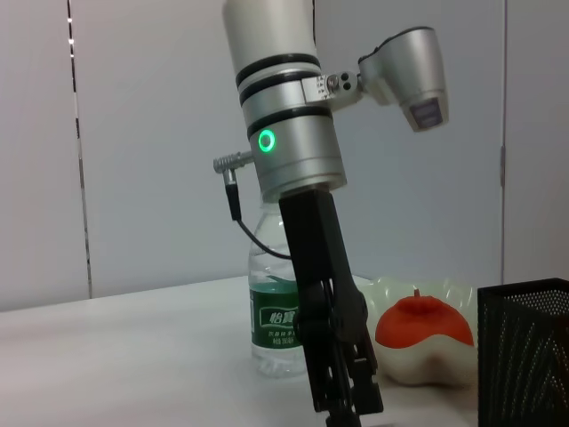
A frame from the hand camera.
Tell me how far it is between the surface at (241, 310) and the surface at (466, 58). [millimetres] ~446 mm
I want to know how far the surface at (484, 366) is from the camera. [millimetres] ~384 mm
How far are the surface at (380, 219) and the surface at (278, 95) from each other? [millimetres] ~568 mm
